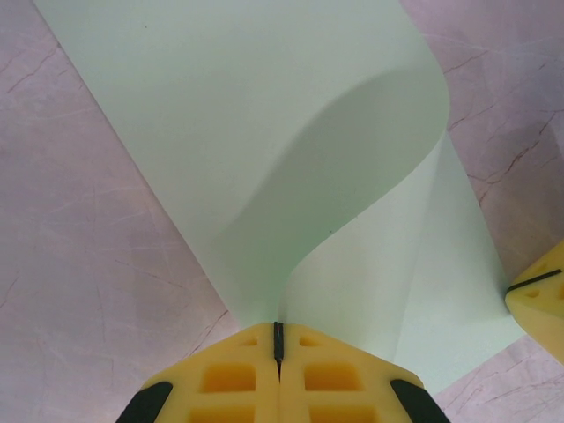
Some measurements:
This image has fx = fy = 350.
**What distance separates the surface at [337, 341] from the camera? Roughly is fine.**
8 centimeters or so.

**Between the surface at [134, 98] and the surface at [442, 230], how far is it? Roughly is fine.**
They're about 11 centimeters apart.

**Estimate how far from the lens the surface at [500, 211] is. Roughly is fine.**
13 centimeters.

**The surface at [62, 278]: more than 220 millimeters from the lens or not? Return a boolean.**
False

